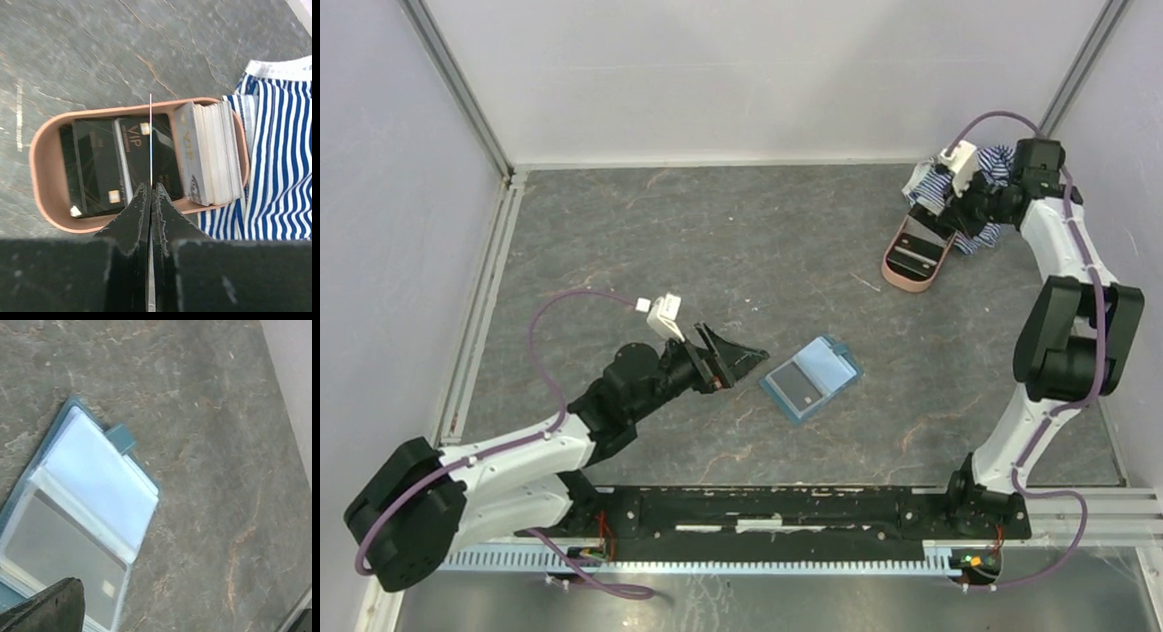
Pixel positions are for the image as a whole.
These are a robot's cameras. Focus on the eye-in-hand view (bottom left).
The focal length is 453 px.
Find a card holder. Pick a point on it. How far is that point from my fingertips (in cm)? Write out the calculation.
Where the fingertips would meet: pixel (211, 587), depth ≈ 14.9 cm
Card holder: pixel (66, 525), depth ≈ 28.1 cm
Ahead = object depth - fingertip depth = 28.1 - 14.9 = 13.2 cm
Right of the fingertips ≈ -9.3 cm
Down from the fingertips ≈ -2.2 cm
Distance = √(ahead² + right² + down²) = √(13.2² + (-9.3)² + (-2.2)²) = 16.3 cm
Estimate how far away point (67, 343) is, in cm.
33.0
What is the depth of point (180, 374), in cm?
46.0
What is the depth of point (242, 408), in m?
0.571
